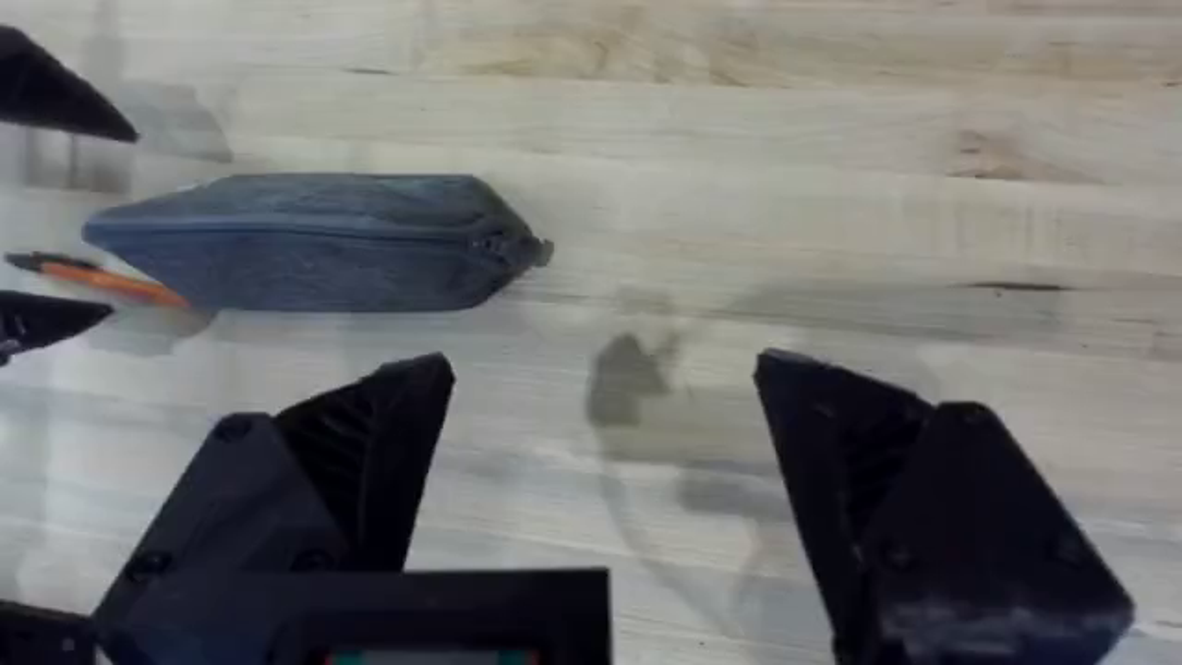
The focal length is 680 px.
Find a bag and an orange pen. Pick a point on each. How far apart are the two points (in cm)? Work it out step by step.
Bag: at (309, 241), depth ~ 34.2 cm
Orange pen: at (67, 268), depth ~ 45.5 cm
Gap across the image ~ 21.2 cm
Depth gap = 45.5 - 34.2 = 11.3 cm
Distance = sqrt(gap across the image**2 + depth gap**2) = sqrt(21.2**2 + 11.3**2) = 24.0 cm
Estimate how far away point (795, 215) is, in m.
0.388
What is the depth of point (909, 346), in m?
0.378
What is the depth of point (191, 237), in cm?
35.0
